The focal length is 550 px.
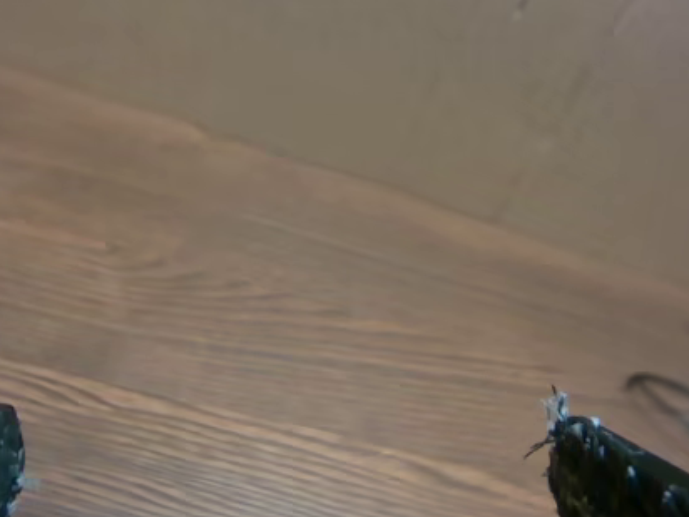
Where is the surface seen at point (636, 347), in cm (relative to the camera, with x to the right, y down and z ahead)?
(28.3, 8.6, 55.6)

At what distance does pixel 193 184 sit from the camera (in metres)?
0.485

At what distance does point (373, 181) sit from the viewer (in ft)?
2.120

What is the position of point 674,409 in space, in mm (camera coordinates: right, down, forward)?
(280, 128, 490)

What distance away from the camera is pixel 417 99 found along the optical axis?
1.966ft

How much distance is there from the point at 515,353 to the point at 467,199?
0.833 feet

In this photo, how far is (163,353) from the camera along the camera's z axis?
1.037 ft

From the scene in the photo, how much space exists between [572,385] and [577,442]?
1.315 ft

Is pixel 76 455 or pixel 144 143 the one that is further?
pixel 144 143

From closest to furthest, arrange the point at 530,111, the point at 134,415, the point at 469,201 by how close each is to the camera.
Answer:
the point at 134,415 < the point at 530,111 < the point at 469,201

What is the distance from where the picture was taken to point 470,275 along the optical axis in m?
0.548

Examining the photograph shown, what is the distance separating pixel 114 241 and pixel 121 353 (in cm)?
10.8

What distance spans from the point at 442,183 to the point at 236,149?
0.246 metres

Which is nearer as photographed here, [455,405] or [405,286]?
[455,405]

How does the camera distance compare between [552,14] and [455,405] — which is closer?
[455,405]

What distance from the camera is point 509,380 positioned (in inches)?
16.91

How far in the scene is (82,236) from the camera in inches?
14.64

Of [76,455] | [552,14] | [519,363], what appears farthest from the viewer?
[552,14]

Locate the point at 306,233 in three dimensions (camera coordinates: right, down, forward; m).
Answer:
(-0.035, -0.023, 0.492)

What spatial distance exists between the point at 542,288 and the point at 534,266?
0.041 metres

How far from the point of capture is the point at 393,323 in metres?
0.432

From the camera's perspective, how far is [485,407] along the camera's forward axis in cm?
39.3

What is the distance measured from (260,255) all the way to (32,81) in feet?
1.076
